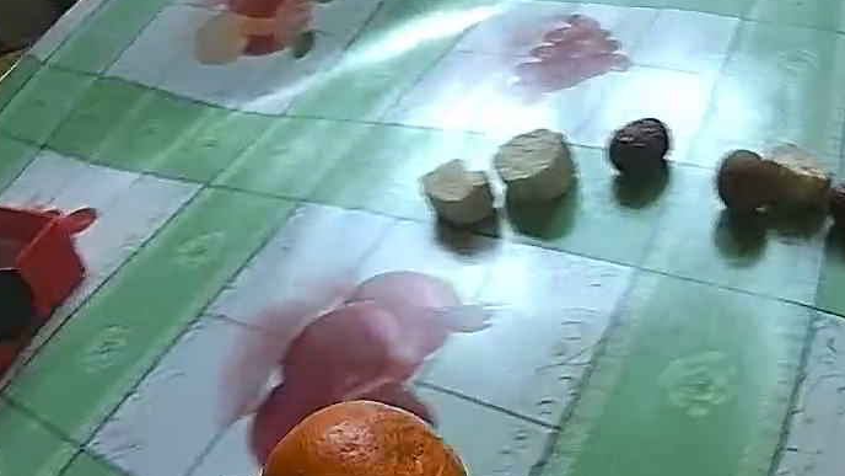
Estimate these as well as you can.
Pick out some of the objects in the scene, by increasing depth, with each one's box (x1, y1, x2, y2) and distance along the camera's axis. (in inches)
- brown round nut: [715, 149, 782, 215], 9.0 in
- brown round nut: [607, 118, 672, 177], 10.2 in
- beige nut piece: [494, 129, 576, 205], 10.4 in
- beige nut piece: [420, 160, 496, 229], 10.5 in

